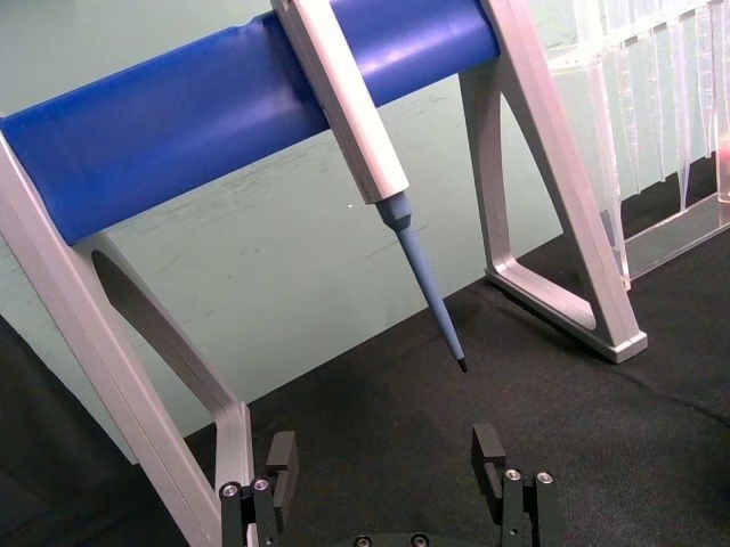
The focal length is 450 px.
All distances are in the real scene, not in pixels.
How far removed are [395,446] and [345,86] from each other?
22.2cm

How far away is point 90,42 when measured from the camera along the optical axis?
52.3 cm

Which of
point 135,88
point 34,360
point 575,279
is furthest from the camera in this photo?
point 34,360

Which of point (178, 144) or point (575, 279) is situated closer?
point (178, 144)

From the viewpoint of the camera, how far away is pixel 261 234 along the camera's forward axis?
0.659 metres

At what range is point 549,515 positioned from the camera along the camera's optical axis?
142 mm

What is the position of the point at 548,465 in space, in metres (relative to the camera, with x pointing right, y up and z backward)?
(0.103, -0.113, -0.253)

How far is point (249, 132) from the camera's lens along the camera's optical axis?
0.795ft

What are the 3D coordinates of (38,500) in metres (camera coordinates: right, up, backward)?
(-0.449, -0.320, -0.609)

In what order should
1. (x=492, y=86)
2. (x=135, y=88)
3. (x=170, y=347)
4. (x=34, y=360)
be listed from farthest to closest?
(x=34, y=360)
(x=170, y=347)
(x=492, y=86)
(x=135, y=88)

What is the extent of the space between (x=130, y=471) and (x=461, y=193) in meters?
0.601

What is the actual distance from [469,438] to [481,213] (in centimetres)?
20.9

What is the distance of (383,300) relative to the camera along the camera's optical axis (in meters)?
0.766

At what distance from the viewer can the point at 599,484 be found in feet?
0.771

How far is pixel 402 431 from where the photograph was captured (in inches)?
11.99

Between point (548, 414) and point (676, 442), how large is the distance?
68mm

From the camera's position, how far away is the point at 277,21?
0.773ft

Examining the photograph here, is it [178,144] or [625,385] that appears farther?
[625,385]

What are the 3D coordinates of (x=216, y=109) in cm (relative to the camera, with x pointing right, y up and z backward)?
(-8.0, 8.3, -23.7)

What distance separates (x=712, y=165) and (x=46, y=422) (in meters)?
0.876

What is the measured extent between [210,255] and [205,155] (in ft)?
1.399

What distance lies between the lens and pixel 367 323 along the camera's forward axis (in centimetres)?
76.7

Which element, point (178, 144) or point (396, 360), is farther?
point (396, 360)
